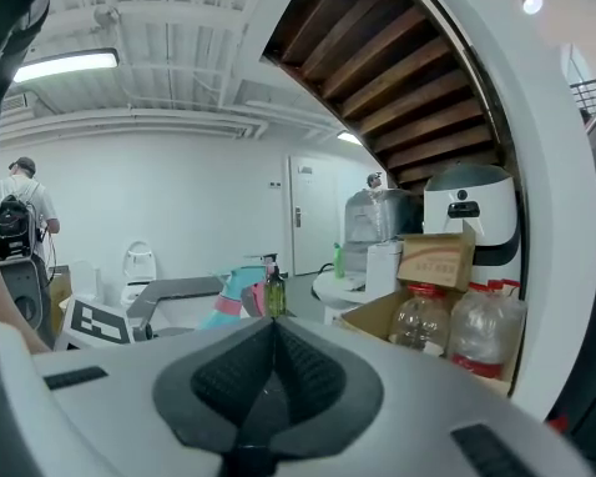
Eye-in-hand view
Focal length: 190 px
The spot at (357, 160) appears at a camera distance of 3.83 meters.
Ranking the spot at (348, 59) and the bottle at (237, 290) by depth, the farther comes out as the spot at (348, 59).
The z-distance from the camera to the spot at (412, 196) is 1.52 meters.
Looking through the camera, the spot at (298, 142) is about 3.11 meters away.
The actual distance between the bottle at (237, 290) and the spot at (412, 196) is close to 1.74 meters.
